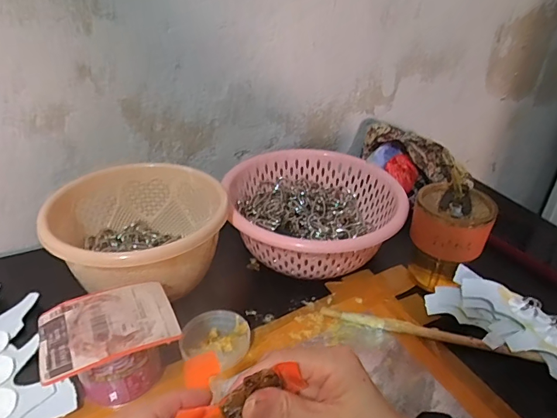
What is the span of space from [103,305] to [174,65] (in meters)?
0.286

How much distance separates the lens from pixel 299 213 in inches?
22.34

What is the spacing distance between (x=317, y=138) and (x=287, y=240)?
0.236m

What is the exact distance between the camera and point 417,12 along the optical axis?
0.582 meters

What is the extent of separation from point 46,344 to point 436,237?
0.361 m

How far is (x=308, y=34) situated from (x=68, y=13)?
10.66 inches

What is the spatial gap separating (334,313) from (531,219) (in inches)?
13.86

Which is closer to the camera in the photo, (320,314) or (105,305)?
(105,305)

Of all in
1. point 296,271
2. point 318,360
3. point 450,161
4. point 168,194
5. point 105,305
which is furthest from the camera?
point 450,161

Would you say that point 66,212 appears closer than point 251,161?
Yes

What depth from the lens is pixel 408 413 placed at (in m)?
0.355

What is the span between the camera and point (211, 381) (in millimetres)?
282

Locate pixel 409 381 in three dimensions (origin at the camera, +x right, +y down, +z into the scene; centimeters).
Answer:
(12.3, 16.2, 38.4)

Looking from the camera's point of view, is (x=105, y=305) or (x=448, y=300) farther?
(x=448, y=300)

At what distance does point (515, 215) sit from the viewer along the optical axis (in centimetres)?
60.1

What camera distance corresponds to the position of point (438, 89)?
0.671 metres

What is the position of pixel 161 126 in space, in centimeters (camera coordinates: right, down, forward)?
(-14.3, -10.2, 53.3)

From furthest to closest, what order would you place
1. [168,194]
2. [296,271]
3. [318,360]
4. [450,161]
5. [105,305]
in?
1. [450,161]
2. [168,194]
3. [296,271]
4. [105,305]
5. [318,360]

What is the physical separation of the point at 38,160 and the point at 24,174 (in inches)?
0.83

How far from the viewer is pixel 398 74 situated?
627mm

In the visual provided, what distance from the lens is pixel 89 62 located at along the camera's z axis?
0.465 m

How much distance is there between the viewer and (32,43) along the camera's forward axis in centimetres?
43.8

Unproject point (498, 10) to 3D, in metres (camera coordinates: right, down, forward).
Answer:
(0.334, -0.302, 0.612)
